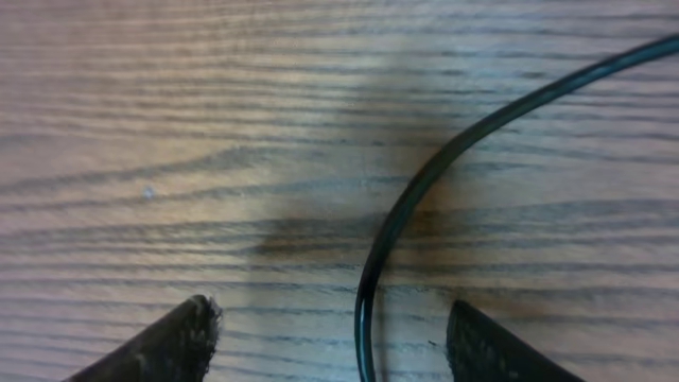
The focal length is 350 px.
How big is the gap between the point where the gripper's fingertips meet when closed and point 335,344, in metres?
0.029

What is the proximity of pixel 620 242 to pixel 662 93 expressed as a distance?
0.041 meters

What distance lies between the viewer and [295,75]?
0.363 ft

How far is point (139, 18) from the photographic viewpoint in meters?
0.120

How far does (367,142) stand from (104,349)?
0.135 metres

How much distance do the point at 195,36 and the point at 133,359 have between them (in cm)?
10.0

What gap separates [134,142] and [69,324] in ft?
0.272

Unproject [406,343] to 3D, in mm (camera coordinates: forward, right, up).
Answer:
(112, 23, -50)

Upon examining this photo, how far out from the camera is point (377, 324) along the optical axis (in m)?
0.114

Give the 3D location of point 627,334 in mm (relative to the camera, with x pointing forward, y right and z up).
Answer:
(98, 84, -42)

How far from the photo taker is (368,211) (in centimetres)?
11.0

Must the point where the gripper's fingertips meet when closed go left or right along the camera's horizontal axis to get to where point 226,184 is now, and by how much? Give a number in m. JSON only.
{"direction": "left", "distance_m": 0.038}

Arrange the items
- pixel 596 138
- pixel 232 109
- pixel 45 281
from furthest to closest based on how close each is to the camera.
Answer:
pixel 45 281
pixel 232 109
pixel 596 138

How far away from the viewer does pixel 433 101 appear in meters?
0.103

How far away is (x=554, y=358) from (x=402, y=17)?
0.112 meters

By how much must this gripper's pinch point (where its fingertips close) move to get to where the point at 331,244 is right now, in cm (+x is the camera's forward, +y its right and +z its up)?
(1.9, -0.1, 1.7)

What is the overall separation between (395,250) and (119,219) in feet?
0.341

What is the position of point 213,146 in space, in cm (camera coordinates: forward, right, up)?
(11.9, -4.3, 1.5)

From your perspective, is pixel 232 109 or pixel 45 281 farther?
pixel 45 281

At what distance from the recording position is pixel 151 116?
12.3 cm

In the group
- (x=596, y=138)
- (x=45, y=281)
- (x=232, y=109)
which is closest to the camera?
(x=596, y=138)

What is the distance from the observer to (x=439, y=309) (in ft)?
0.357

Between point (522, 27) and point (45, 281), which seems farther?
point (45, 281)

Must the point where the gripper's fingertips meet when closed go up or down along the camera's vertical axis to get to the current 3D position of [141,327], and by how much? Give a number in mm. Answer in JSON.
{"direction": "down", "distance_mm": 19}

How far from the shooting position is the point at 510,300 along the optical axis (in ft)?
0.341

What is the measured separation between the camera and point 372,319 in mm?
114

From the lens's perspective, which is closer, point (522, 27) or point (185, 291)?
point (522, 27)
